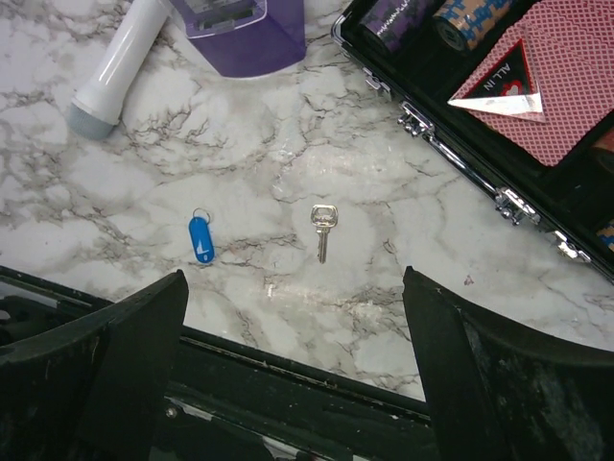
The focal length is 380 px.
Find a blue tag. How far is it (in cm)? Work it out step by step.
Pixel: (199, 228)
Endpoints: (195, 217), (207, 262)
Apparent span = √((207 − 195)² + (262 − 217)²) = 47 px
Real span ≈ 4.8 cm
Distance from the camera = focal length × real span / apparent span = 380 × 4.8 / 47 = 38.8 cm
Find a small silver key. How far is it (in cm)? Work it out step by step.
Pixel: (324, 215)
Endpoints: (324, 205), (324, 262)
Apparent span = 262 − 205 = 57 px
Real span ≈ 5.2 cm
Distance from the camera = focal length × real span / apparent span = 380 × 5.2 / 57 = 34.7 cm
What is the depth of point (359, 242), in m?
0.334
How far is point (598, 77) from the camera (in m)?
0.245
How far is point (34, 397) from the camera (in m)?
0.067
